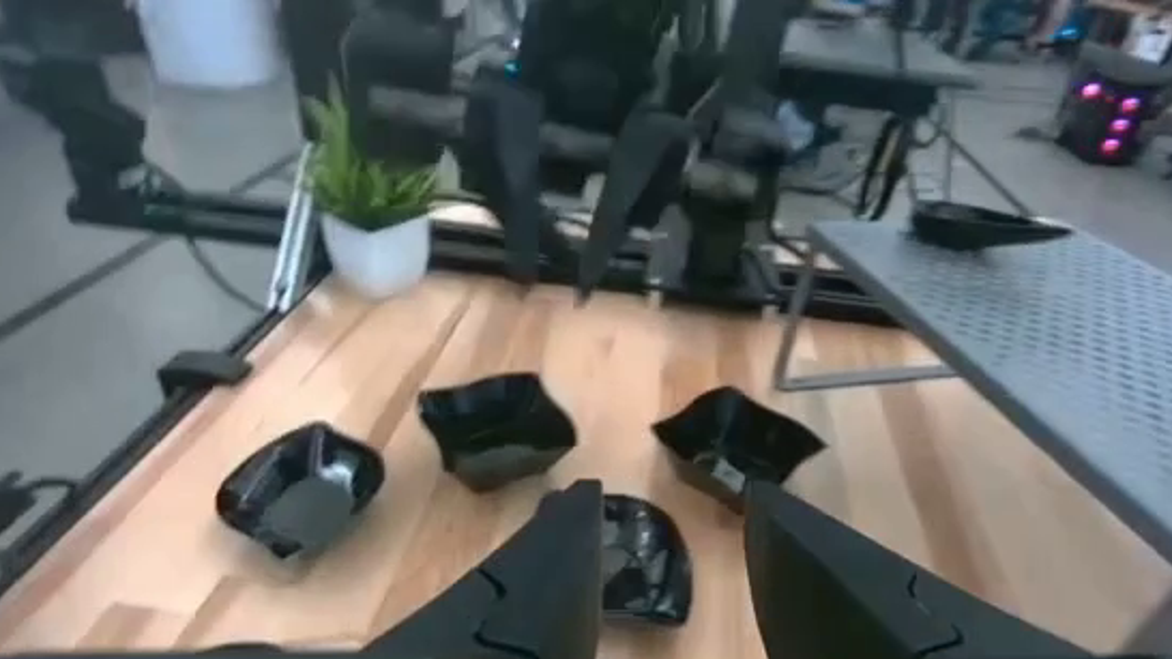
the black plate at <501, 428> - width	8.1 cm
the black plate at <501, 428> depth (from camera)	47.4 cm
